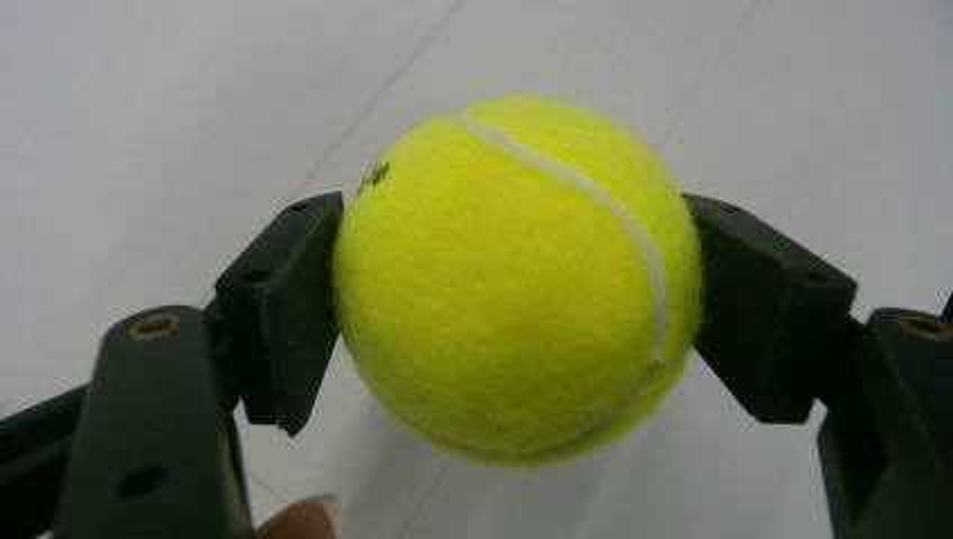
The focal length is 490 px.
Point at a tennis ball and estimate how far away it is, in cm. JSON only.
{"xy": [518, 263], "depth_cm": 7.4}
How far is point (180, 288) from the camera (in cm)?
14.9
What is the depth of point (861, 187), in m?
0.173
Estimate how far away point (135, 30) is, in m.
0.169
